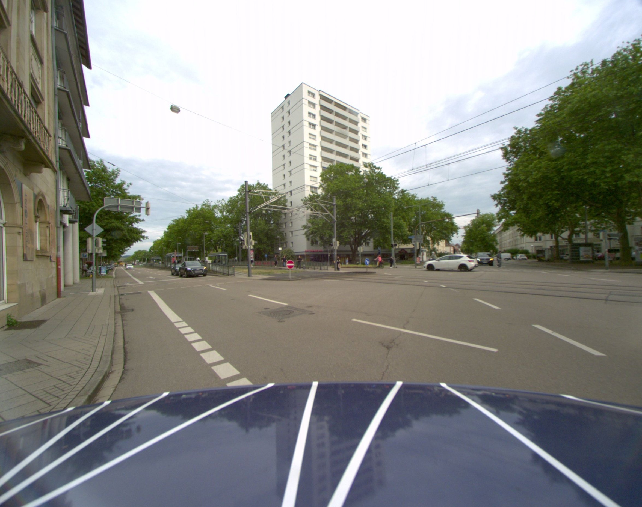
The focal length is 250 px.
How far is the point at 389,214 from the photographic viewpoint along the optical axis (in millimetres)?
48339

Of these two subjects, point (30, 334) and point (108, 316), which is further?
point (108, 316)

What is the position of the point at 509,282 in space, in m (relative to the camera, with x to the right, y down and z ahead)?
(9.85, 1.53, 13.24)

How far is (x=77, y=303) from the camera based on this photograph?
10.1 metres

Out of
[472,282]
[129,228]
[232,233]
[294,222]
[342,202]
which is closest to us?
[472,282]

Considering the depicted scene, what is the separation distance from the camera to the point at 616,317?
592 cm

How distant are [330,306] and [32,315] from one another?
31.2 ft

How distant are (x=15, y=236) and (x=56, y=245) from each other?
526cm

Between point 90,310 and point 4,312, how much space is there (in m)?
2.77

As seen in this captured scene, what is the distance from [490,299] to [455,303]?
52.5 inches

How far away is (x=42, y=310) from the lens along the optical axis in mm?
8469

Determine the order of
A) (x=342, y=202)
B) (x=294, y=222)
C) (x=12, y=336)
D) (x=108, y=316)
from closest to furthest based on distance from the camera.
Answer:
1. (x=12, y=336)
2. (x=108, y=316)
3. (x=342, y=202)
4. (x=294, y=222)

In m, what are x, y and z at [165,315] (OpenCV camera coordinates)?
(-5.26, 2.08, 8.22)

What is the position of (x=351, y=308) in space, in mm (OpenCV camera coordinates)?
(975, 1773, 8015)

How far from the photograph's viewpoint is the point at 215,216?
70.2 meters

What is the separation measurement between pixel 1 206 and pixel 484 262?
24.7 m

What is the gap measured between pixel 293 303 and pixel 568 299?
9050mm

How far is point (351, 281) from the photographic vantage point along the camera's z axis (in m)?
15.7

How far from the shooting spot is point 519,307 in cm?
726

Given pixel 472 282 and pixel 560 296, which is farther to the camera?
pixel 472 282

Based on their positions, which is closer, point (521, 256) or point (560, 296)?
point (560, 296)

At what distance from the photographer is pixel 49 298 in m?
9.54

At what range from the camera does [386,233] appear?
50942mm
